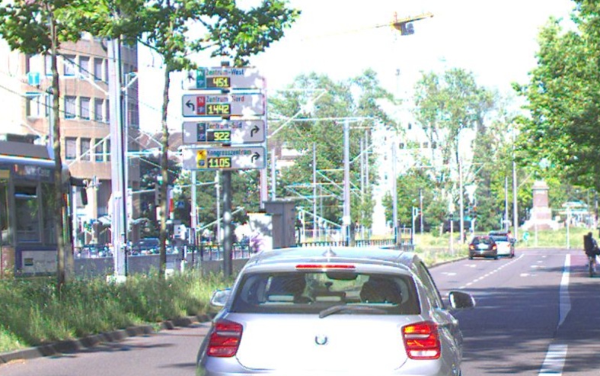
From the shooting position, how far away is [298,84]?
57059mm

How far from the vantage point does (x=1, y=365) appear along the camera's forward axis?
28.8m

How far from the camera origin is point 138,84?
68.1m

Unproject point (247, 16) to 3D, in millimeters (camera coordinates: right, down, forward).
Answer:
(-1026, -3329, 51169)

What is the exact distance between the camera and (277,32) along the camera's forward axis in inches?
1967

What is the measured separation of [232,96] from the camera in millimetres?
57133

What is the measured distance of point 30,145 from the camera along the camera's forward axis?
167ft

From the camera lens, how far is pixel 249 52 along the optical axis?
166 ft

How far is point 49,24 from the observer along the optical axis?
42869 mm

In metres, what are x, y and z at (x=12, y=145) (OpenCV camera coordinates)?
(-5.48, -0.81, 49.91)

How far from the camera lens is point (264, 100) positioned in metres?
57.1
